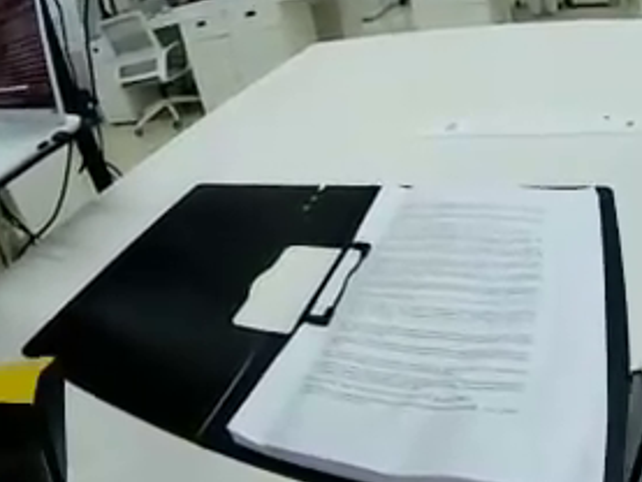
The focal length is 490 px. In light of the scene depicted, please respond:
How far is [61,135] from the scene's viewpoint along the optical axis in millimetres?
540

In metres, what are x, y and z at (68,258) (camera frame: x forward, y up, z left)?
(0.545, -0.030, 0.308)

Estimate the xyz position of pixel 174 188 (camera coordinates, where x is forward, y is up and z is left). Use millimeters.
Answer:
(640, 67, 198)

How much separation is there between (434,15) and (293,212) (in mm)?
2096

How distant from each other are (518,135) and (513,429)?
0.39 meters

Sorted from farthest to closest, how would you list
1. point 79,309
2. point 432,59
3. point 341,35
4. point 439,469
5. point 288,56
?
point 341,35 → point 288,56 → point 432,59 → point 79,309 → point 439,469

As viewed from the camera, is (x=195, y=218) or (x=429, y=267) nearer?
(x=429, y=267)

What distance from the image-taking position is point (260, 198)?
1.831 feet

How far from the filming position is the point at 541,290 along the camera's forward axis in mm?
317

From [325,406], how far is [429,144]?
374 millimetres

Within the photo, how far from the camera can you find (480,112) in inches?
24.18

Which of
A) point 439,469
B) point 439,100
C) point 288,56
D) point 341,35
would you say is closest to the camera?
point 439,469

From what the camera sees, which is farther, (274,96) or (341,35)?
(341,35)

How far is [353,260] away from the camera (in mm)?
405

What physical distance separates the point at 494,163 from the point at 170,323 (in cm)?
36.0

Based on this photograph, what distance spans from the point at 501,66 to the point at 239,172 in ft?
1.57

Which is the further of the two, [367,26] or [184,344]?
[367,26]

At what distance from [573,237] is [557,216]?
0.108ft

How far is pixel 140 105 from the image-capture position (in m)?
3.34

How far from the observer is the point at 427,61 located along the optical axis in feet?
2.83

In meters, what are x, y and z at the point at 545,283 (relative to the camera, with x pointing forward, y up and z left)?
(0.321, -0.034, -0.158)

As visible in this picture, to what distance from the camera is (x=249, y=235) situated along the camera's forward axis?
494 millimetres

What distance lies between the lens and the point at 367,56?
38.26 inches
